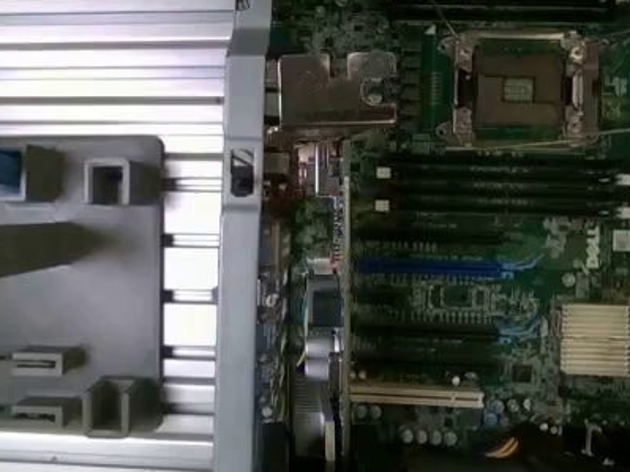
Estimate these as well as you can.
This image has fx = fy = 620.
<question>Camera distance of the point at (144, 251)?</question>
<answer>roughly 42.5 centimeters</answer>
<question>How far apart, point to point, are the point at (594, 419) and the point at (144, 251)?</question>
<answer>roughly 31.3 centimeters</answer>
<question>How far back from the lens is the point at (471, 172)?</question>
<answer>roughly 40.5 centimeters</answer>
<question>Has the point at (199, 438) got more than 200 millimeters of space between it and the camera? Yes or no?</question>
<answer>yes</answer>
